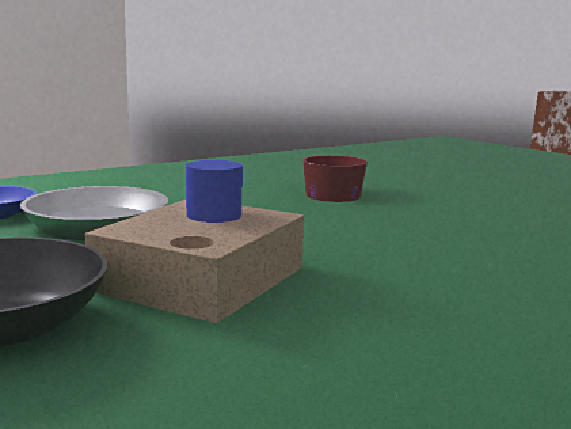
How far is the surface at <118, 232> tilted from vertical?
88°
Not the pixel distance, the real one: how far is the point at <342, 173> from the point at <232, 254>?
34.7 centimetres
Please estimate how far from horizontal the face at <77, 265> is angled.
58°
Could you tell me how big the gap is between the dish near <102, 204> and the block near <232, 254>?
4.7 centimetres
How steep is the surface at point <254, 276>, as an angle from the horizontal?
90°
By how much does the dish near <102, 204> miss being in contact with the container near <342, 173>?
18.3 centimetres
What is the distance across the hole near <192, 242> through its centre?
3.1 centimetres
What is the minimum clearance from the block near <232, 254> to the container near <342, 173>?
22.2 centimetres
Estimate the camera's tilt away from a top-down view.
76°
